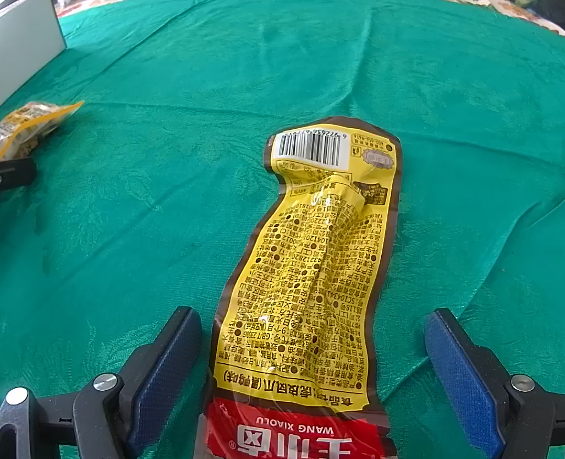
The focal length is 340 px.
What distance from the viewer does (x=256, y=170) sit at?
16.8 cm

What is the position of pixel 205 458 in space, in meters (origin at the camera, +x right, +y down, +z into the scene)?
(-0.026, 0.071, 0.087)

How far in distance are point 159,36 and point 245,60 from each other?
145mm

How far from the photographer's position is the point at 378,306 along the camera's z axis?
120 millimetres

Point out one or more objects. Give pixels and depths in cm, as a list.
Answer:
- yellow-and-red Wang Xiaolu pouch [309,299]: 11.1 cm
- green bedcover [478,107]: 19.6 cm

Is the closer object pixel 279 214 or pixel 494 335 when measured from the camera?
pixel 494 335

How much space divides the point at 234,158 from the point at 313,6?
0.934 feet

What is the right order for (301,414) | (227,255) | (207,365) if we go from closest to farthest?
(301,414), (207,365), (227,255)

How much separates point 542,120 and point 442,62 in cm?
9.8

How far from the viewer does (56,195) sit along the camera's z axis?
0.171 meters

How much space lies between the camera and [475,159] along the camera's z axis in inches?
6.45

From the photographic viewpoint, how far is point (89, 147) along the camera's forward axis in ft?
0.644

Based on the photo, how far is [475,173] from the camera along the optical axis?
0.158m

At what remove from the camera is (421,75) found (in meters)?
0.222

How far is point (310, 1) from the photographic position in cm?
35.1

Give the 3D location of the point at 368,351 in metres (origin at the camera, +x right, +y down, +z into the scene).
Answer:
(0.028, 0.041, 0.106)

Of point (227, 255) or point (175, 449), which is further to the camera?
point (227, 255)

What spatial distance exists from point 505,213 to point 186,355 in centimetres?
15.3
